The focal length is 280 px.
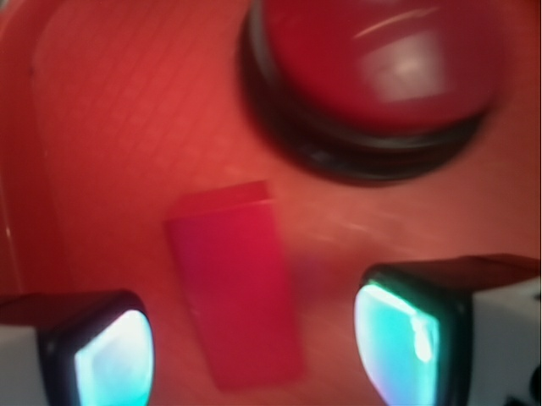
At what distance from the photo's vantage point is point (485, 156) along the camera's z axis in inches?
4.20

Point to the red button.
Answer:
[373,80]

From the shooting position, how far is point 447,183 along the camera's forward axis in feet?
0.35

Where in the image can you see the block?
(238, 283)

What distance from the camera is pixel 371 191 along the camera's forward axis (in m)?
0.11
